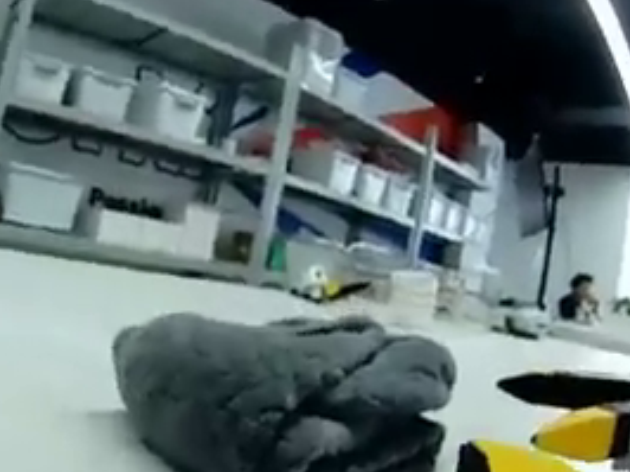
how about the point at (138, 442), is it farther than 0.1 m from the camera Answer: Yep.
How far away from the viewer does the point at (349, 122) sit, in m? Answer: 3.47 m.
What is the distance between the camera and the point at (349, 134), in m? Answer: 3.80 m.
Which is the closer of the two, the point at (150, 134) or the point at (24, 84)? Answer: The point at (24, 84).
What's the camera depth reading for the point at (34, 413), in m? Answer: 0.25 m.
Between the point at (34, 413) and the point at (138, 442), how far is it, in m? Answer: 0.06 m.
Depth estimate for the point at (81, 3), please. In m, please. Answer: 1.99 m.
